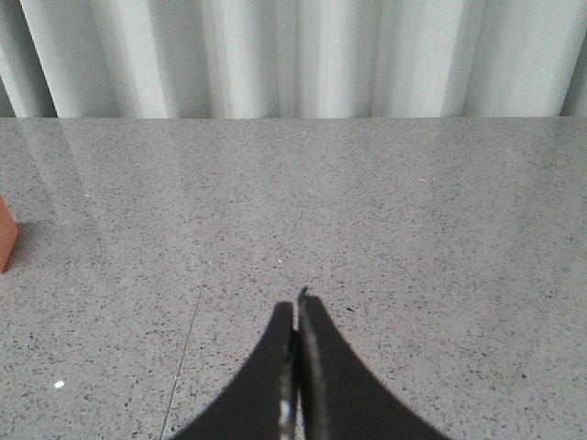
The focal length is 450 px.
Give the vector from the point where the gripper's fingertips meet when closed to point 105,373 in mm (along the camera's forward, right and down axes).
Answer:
(200, -131, 82)

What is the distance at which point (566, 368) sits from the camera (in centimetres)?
31.4

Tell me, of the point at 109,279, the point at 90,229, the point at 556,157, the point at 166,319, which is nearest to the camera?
the point at 166,319

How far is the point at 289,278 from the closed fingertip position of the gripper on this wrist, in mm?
274

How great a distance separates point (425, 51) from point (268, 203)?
0.319m

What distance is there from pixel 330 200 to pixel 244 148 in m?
0.159

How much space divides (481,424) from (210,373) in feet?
0.586

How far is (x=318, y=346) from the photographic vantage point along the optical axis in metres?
0.088

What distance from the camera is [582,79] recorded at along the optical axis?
0.636m

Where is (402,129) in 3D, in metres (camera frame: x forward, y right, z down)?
(0.620, 0.153, -0.109)

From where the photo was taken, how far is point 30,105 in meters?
0.667

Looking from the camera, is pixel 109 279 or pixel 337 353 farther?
pixel 109 279

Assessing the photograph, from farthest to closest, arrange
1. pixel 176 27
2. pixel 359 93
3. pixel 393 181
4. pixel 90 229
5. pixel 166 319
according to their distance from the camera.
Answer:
pixel 359 93 > pixel 176 27 > pixel 393 181 > pixel 90 229 > pixel 166 319

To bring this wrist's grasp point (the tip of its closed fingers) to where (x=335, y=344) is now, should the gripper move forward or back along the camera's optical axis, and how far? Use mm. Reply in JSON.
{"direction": "back", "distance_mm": 28}

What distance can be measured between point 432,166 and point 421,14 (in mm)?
208

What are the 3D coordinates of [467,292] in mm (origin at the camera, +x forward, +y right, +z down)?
(372, 145, 68)

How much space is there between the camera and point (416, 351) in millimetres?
328

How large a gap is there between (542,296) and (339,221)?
7.29 inches

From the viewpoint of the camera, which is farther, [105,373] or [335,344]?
[105,373]

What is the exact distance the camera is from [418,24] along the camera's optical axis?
597 millimetres

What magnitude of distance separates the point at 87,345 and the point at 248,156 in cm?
29.9

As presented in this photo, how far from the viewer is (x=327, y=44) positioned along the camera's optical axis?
60.5 cm

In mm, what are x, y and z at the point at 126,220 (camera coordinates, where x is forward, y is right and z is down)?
(460, -167, 11)

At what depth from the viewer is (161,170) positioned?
0.541m

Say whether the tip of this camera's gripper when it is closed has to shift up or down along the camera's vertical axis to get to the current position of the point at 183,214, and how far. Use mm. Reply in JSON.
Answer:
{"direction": "up", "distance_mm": 27}

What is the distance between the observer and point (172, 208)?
18.69 inches

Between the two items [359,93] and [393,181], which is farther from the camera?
[359,93]
